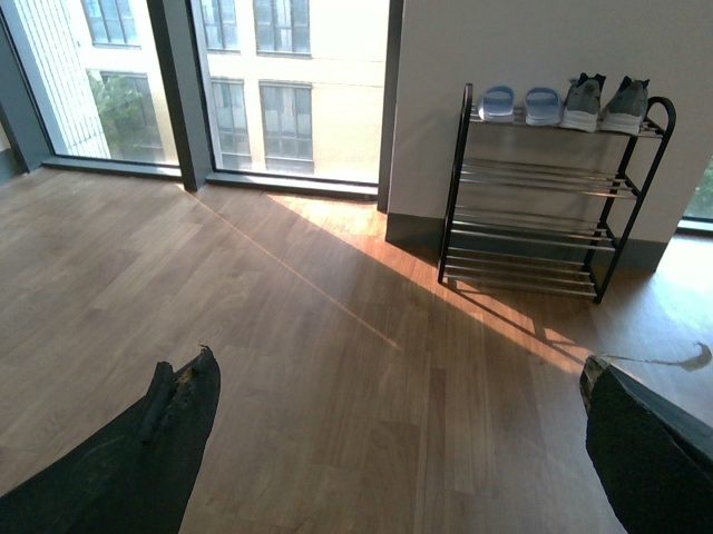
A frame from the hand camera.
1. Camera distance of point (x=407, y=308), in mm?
around 1218 mm
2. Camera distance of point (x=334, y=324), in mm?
around 1169 mm
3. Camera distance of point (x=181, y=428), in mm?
around 82 mm
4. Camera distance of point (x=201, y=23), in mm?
around 1578 mm
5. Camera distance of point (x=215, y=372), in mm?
around 100 mm
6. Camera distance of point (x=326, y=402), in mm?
around 966 mm
